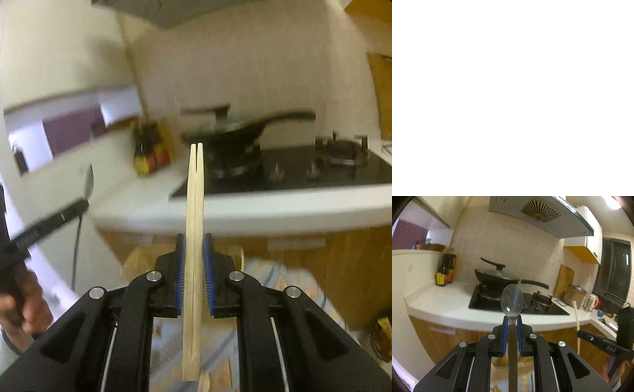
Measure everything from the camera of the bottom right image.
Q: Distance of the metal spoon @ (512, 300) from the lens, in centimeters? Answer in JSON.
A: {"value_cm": 12.9}
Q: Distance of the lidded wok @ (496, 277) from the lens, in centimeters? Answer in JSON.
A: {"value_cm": 49.0}
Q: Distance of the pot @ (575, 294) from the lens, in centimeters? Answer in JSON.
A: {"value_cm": 87.7}
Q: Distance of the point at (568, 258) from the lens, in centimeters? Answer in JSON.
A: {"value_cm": 103.5}
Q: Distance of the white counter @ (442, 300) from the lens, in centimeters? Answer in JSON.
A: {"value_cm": 39.0}
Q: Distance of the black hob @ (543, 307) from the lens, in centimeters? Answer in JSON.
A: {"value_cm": 65.9}
